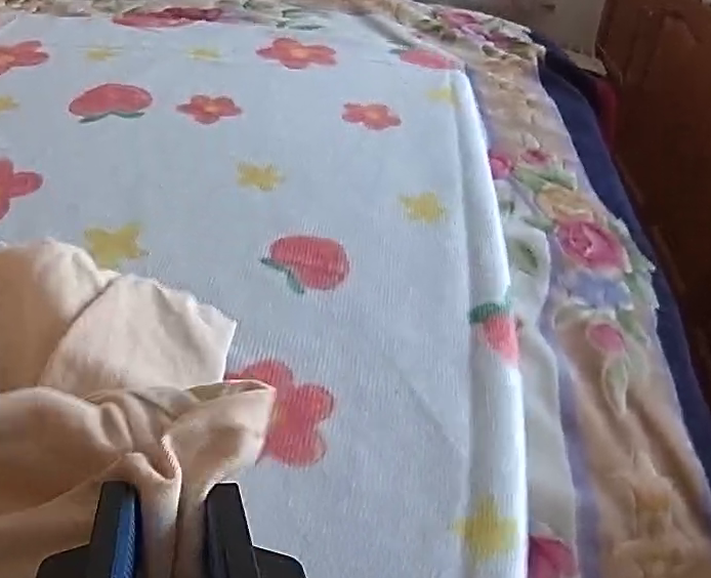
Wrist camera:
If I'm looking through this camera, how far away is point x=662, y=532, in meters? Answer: The camera is 0.532 m from point x=662, y=532.
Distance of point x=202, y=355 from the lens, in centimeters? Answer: Around 17.0 cm.
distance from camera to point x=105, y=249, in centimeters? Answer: Maybe 26.9 cm.
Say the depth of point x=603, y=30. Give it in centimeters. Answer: Estimated at 202.5 cm.
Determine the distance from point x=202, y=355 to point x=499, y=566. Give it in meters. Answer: I get 0.120 m.
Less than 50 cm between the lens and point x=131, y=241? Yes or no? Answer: yes
